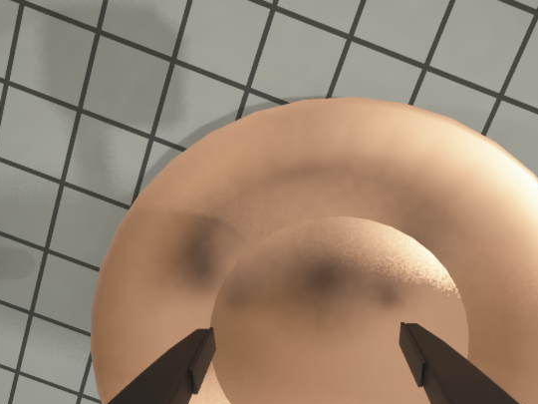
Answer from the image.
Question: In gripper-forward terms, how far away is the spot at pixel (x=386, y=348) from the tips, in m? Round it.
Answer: about 0.02 m

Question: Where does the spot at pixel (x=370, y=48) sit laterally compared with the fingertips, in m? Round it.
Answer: 0.03 m to the right

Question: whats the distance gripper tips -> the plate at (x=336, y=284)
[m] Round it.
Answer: about 0.03 m

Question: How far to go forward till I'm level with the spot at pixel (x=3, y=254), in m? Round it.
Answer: about 0.04 m

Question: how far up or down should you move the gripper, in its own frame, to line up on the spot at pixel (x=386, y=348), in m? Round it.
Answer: 0.02 m down

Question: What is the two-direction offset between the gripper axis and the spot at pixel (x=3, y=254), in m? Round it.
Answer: 0.16 m to the left; 0.02 m up

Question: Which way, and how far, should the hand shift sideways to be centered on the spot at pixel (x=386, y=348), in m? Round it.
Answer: 0.04 m to the right

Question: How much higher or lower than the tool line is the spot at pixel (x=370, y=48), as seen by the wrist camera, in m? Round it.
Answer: 0.12 m up

